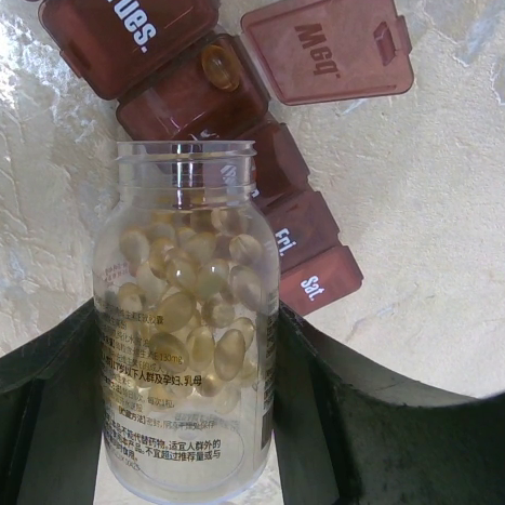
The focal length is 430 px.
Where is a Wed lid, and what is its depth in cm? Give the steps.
Location: (329, 42)
Endpoints: (250, 52), (407, 35)
Apparent size = sqrt((407 - 250)**2 + (52 - 35)**2) = 158 px
Real size ~ 3.9 cm
Depth = focal length * real size / apparent size = 430 * 3.9 / 158 = 10.6 cm
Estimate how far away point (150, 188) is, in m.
0.10
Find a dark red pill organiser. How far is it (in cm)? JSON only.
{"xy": [148, 45], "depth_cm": 10.8}
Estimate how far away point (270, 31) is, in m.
0.10
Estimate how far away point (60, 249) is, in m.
0.17
